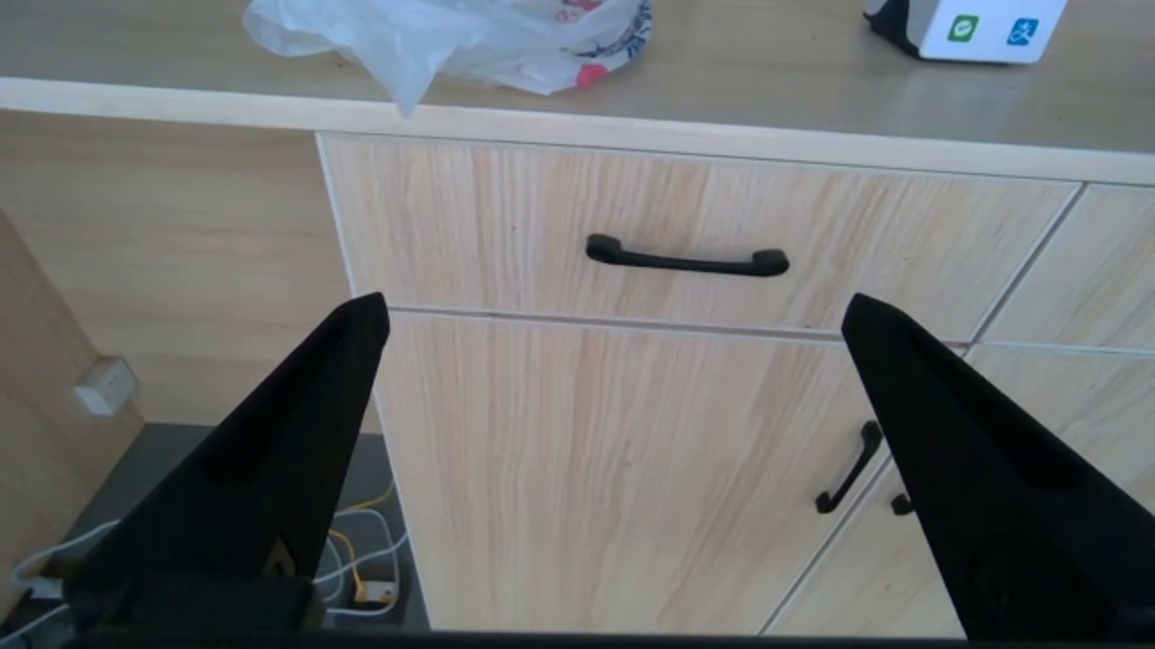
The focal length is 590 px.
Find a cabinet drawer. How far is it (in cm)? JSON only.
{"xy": [471, 217], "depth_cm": 37.4}
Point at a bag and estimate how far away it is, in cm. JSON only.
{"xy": [538, 45], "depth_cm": 30.4}
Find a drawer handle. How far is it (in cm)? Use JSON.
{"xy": [767, 264], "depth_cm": 36.8}
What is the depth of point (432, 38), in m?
0.260
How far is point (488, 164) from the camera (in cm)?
35.0
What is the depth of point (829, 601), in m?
0.675
